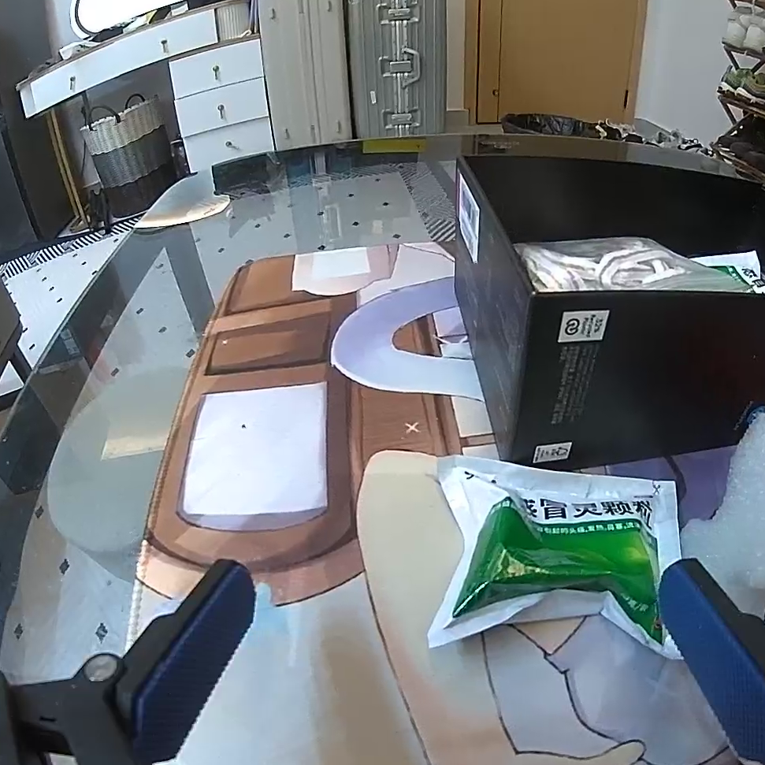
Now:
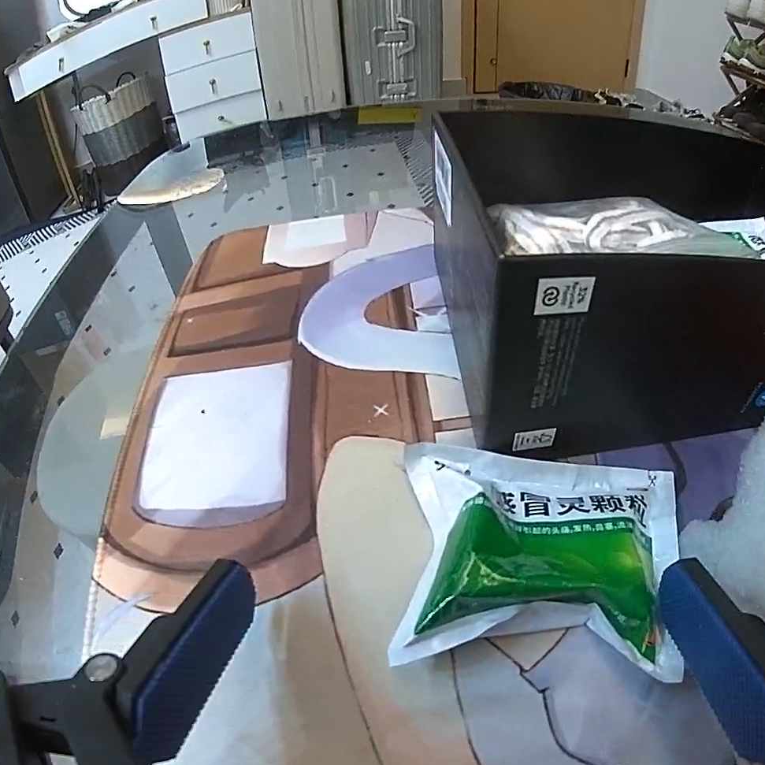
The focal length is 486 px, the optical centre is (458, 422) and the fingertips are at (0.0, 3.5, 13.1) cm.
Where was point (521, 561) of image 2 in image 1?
[544, 554]
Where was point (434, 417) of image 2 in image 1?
[461, 433]
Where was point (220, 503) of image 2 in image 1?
[265, 509]
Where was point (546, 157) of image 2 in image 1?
[561, 199]
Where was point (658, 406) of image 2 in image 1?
[661, 423]
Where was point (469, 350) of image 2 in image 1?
[494, 375]
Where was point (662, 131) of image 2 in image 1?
[663, 174]
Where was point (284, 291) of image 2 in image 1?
[314, 318]
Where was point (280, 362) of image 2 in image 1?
[315, 383]
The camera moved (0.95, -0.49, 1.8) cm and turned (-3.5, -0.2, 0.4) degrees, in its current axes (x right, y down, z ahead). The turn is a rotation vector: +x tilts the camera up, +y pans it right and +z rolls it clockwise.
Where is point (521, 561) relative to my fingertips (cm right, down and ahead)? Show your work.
Same point in image 1: (544, 554)
Lens distortion: small
Corrected for the turn = (544, 554) rotated by (3.5, 0.2, -0.4) degrees = (545, 522)
Parallax in y = 522 - 561 = -39 px
Pixels from centre = 522 - 422 = 100 px
Depth = (focal length * move down - pixels from centre * move ahead) / parallax = (486 * (-0.49) - 100 * 1.8) / (-39) = (-238.14 - 180) / (-39) = -418.14 / (-39) = 10.7 cm
Right of the camera = (x - centre x) * depth / focal length = (521 - 458) * 10.7 / 486 = 1.4 cm
Down from the camera = (y - centre y) * depth / focal length = (561 - 422) * 10.7 / 486 = 3.1 cm
Offset = (right, down, depth) - fingertips = (1.4, 3.1, 10.7) - (0.0, 3.5, 13.1) = (1.4, -0.4, -2.4) cm
Would closing now pinch that exact spot? yes
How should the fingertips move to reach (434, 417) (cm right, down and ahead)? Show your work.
Same point in image 1: (461, 433)
Lens distortion: small
Corrected for the turn = (461, 433) rotated by (3.5, 0.2, -0.4) degrees = (463, 403)
Parallax in x = 463 - 434 = 29 px
Pixels from centre = 463 - 458 = 5 px
Depth = (focal length * move right - pixels from centre * move ahead) / parallax = (486 * 0.95 - 5 * 1.8) / 29 = (461.7 - 9) / 29 = 452.7 / 29 = 15.6 cm
Right of the camera = (x - centre x) * depth / focal length = (434 - 458) * 15.6 / 486 = -0.8 cm
Down from the camera = (y - centre y) * depth / focal length = (417 - 422) * 15.6 / 486 = -0.2 cm
Offset = (right, down, depth) - fingertips = (-0.8, -0.2, 15.6) - (0.0, 3.5, 13.1) = (-0.8, -3.7, 2.5) cm
Would closing now pinch that exact spot? no
